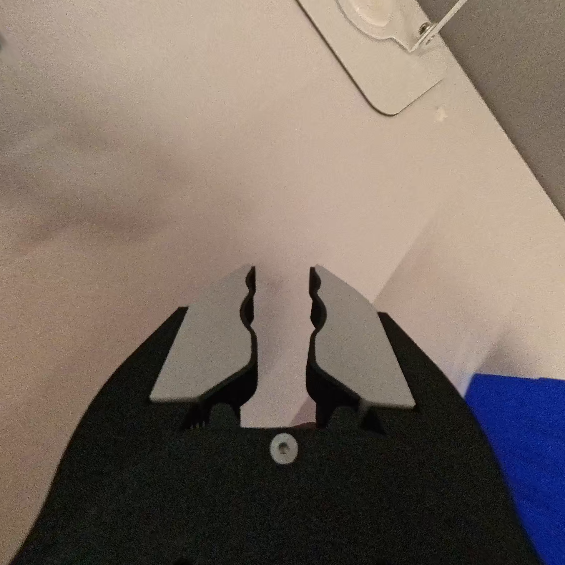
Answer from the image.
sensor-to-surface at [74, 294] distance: 135 mm
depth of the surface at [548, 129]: 315 mm
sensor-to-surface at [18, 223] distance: 131 mm
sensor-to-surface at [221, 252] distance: 169 mm
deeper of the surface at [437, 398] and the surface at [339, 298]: the surface at [339, 298]
